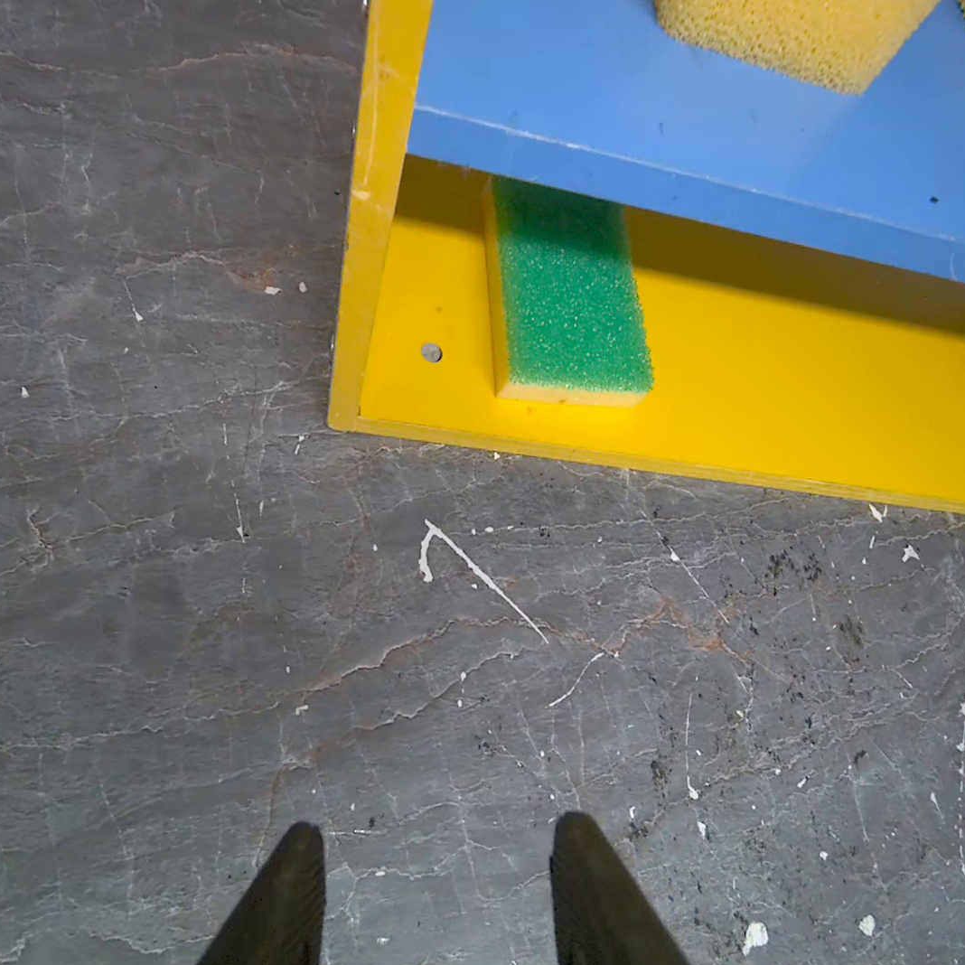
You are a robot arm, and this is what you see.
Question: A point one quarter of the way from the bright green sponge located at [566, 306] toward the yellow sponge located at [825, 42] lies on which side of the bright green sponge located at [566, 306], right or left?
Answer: right

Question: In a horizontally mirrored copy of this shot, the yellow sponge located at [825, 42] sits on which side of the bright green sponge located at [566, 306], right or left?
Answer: left

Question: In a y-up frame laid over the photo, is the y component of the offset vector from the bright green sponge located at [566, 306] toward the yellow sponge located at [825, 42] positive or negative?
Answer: positive

